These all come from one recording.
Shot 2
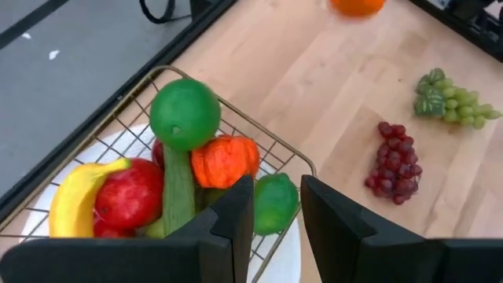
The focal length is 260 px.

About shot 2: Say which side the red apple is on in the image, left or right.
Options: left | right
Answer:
left
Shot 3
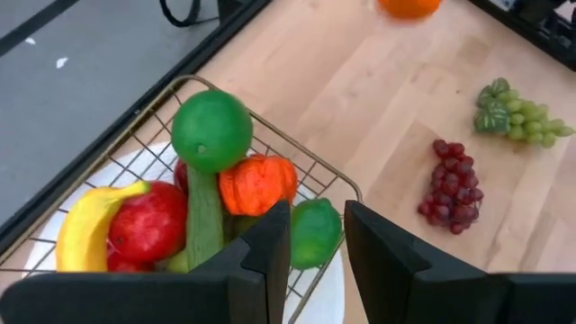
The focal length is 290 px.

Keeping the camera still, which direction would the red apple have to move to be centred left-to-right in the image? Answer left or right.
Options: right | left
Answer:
right
